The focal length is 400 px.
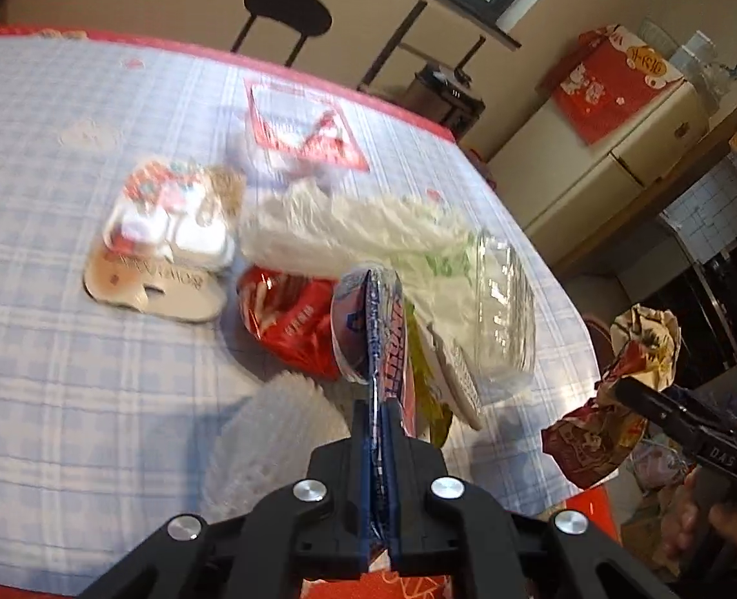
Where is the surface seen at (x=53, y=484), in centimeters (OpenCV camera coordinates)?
(-18.1, 10.3, 15.5)

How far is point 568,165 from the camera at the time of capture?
1.538 meters

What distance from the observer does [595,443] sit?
24.4 centimetres

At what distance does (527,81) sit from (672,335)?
1.845 m

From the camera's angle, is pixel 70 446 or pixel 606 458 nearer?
pixel 70 446

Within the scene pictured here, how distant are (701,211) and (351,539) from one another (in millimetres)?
4186

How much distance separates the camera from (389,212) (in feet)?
0.828

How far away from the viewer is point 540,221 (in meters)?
1.675

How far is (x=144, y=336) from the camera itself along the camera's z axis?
237 millimetres

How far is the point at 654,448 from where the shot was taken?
172.8 centimetres

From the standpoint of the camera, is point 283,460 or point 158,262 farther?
point 158,262

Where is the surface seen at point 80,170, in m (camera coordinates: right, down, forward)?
(-0.253, -0.116, 0.270)

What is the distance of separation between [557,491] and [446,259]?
287mm

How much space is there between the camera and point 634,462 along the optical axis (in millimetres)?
1777

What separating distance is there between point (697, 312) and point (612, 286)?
834 mm

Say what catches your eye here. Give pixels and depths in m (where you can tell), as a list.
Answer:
- red foil packet [288, 321]: 0.264 m
- white plastic bag [359, 224]: 0.249 m
- white foam net [269, 444]
- clear plastic tray [501, 302]
- hook card [159, 263]: 0.263 m

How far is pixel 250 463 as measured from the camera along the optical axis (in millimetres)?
196

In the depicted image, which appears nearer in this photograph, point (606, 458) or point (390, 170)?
point (606, 458)
